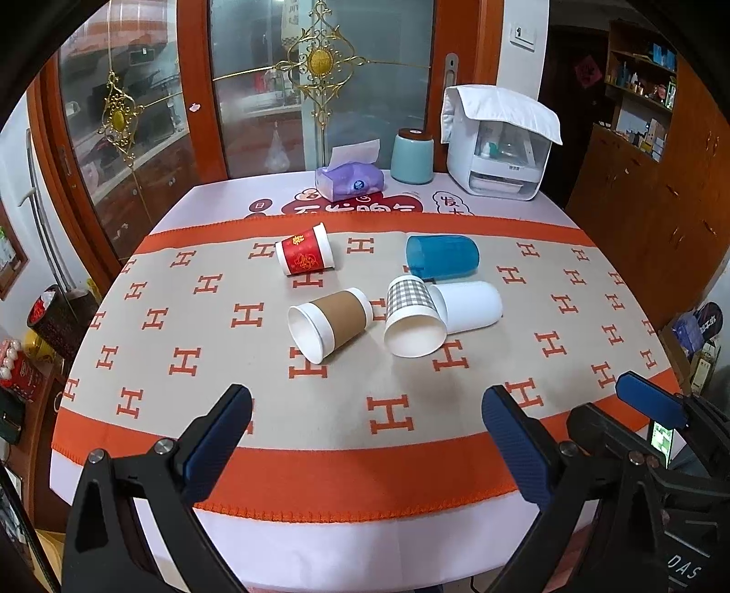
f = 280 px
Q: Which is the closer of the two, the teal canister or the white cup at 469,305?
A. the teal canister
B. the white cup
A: B
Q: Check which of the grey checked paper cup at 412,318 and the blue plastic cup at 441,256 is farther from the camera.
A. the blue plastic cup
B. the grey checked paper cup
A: A
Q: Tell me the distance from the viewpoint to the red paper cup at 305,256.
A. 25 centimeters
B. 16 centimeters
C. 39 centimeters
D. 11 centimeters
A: C
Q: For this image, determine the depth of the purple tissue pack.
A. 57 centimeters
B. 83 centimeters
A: A
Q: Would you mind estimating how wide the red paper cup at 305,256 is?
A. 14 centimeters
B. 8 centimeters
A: B
